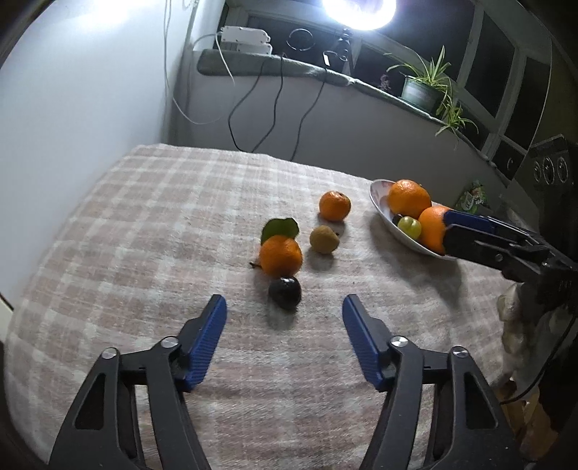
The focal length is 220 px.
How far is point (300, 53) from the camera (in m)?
0.478
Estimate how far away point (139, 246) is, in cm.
17.5
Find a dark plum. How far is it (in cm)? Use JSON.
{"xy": [285, 292], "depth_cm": 16.1}
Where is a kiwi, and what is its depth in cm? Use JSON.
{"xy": [324, 239], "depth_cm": 21.5}
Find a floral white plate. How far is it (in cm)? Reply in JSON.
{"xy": [379, 188], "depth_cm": 32.3}
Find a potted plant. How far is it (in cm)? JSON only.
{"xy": [422, 90], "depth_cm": 53.0}
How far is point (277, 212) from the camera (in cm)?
26.0
